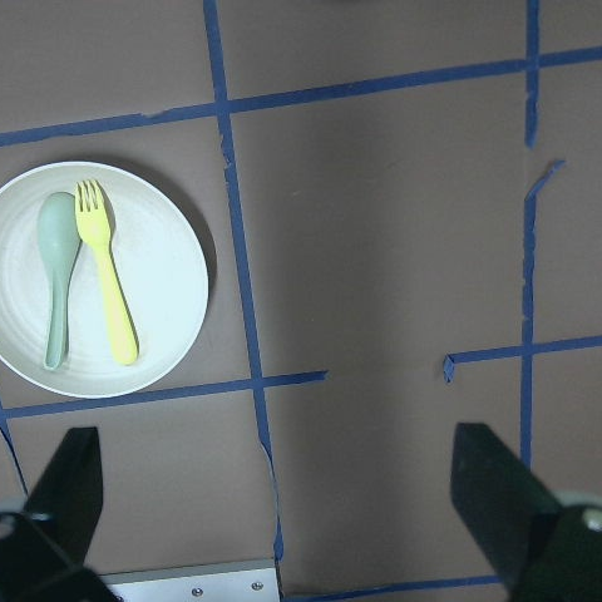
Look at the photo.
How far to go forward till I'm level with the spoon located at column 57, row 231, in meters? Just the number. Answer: 0.315
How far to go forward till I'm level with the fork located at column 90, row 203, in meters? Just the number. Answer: 0.320
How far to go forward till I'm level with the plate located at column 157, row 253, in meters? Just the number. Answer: 0.335
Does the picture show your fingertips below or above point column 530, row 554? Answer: above
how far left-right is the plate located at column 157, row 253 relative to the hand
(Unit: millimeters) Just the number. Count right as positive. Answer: -82
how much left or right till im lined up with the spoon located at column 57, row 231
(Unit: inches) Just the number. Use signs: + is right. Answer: -6.2
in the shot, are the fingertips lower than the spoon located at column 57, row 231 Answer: yes
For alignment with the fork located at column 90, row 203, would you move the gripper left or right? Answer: left
